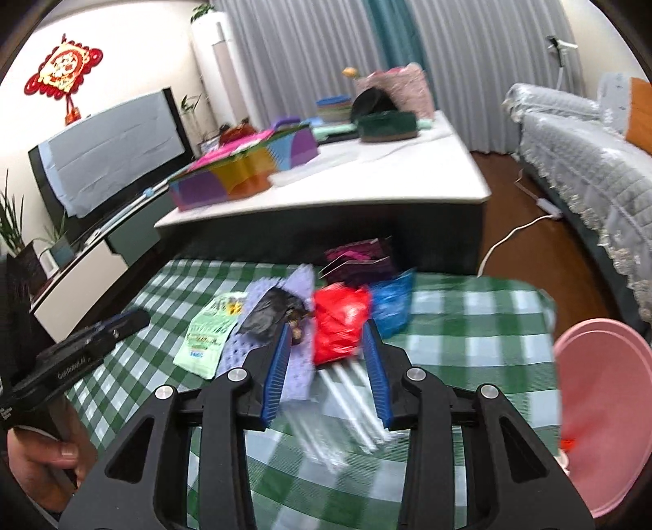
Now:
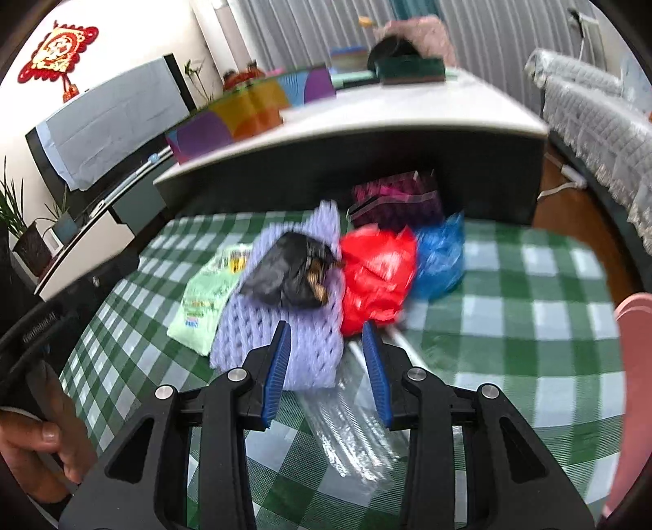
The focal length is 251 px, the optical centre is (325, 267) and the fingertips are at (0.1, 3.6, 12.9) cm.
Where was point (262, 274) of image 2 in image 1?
[255, 319]
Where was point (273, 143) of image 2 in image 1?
[262, 209]
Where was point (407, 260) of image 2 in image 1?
[362, 310]
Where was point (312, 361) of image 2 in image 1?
[291, 381]
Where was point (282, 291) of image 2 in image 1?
[270, 332]
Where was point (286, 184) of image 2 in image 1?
[273, 241]
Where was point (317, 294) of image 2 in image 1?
[295, 335]
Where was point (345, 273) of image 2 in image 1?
[317, 319]
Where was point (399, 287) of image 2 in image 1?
[354, 330]
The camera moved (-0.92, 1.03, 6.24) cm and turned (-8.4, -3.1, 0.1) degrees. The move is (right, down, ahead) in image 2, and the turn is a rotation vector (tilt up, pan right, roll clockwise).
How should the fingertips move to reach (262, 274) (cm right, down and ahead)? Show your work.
Match in image 1: (255, 319)
Lens distortion: small
Without the rotation = (255, 319) rotated by (8.4, 3.1, -0.1) degrees = (271, 281)
Disparity in x = 271 − 262 = 9 px, too small to triangulate
Estimated depth ≈ 17.0 cm
Right of the camera ≈ -4.4 cm
Down from the camera ≈ 0.4 cm
Offset = (right, down, depth) − fingertips = (-4.4, 0.4, 17.0) − (0.1, 3.6, 12.9) = (-4.5, -3.2, 4.1) cm
If I closed now, would that point be between the fingertips? no
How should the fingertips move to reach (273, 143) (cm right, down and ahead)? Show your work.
Match in image 1: (262, 209)
Lens distortion: too large to triangulate
Estimated depth ≈ 23.6 cm
Right of the camera ≈ -5.5 cm
Down from the camera ≈ -13.0 cm
Offset = (right, down, depth) − fingertips = (-5.5, -13.0, 23.6) − (0.1, 3.6, 12.9) = (-5.6, -16.6, 10.7) cm
If I closed now, would that point be between the fingertips? no
